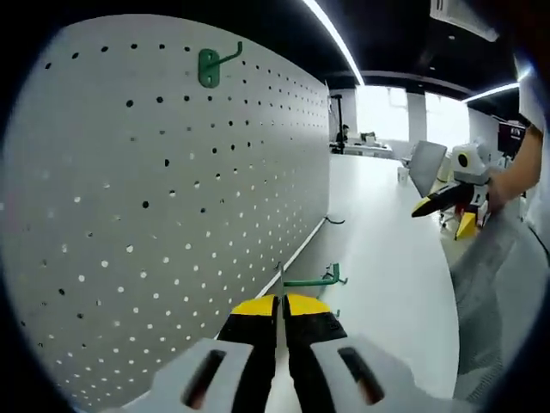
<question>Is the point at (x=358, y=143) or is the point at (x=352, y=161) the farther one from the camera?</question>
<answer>point at (x=358, y=143)</answer>
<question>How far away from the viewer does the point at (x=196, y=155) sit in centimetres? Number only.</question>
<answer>14.3</answer>
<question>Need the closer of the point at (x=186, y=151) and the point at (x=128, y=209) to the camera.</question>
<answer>point at (x=128, y=209)</answer>
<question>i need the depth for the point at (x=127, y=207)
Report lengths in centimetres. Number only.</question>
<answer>9.8</answer>
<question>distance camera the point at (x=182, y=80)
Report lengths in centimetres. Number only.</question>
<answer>10.8</answer>
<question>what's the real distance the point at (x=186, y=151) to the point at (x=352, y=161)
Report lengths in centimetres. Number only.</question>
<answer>152.8</answer>
